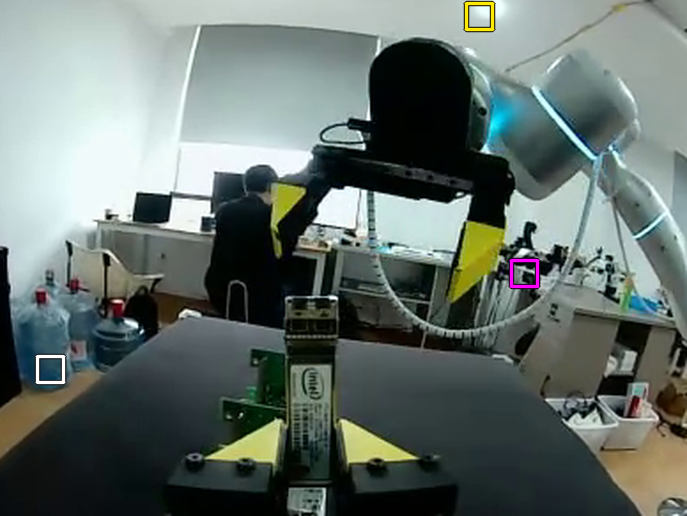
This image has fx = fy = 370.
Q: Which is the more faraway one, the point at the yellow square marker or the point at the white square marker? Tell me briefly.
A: Farther: the point at the yellow square marker
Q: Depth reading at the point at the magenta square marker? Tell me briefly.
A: The camera is 85.5 inches from the point at the magenta square marker.
